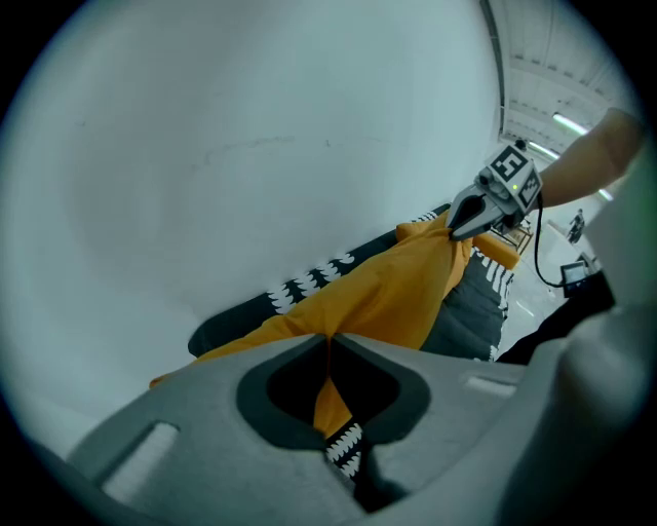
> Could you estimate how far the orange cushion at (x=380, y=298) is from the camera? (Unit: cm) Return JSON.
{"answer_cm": 14}
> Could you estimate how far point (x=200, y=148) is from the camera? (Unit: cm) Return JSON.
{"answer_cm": 14}
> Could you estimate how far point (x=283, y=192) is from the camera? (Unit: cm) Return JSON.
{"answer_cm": 25}
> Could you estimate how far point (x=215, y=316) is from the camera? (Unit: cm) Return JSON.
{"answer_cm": 27}
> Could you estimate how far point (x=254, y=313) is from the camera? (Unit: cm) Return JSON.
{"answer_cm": 30}
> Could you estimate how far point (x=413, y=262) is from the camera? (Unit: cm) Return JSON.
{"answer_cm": 17}
